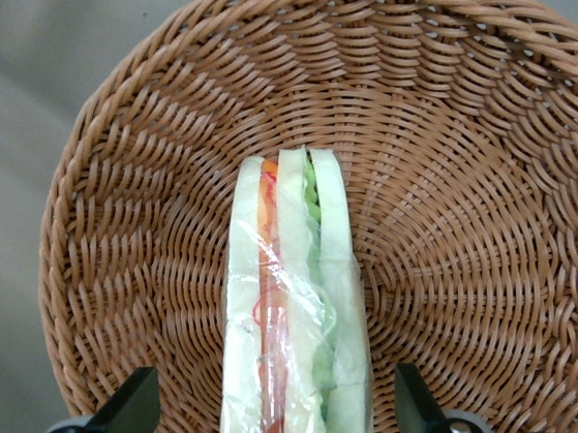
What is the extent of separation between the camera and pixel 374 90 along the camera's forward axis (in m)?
0.205

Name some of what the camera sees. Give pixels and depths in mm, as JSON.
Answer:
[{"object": "wrapped sandwich", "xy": [295, 321], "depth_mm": 142}, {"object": "reddish-brown wicker basket", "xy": [466, 177], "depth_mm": 199}]

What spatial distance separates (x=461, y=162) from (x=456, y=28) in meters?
0.064

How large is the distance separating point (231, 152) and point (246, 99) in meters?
0.029

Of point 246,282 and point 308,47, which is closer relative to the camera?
point 246,282

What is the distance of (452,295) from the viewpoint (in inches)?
8.09

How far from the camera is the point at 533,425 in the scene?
0.195 m

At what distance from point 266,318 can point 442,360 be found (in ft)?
0.392

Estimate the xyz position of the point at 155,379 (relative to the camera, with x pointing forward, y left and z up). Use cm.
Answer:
(14.5, 4.8, -5.9)

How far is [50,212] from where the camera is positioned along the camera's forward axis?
197 millimetres

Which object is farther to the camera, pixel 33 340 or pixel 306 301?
pixel 33 340

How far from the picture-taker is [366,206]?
210 millimetres

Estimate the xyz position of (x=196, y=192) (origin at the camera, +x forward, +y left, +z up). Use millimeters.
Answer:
(225, 51, 13)

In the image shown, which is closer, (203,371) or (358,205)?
(358,205)

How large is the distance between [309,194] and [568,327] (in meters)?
0.145

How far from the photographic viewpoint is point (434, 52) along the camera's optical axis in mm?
177

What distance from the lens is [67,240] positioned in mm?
201

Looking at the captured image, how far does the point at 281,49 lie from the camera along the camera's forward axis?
18.7 centimetres
